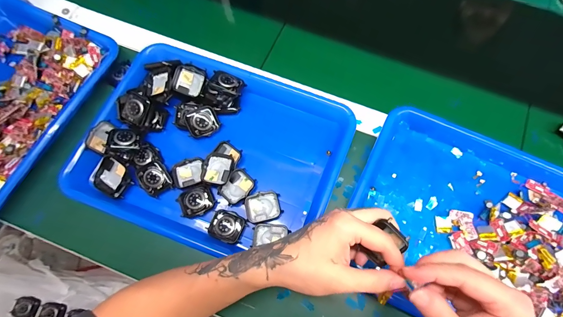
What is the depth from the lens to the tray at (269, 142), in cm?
37.2
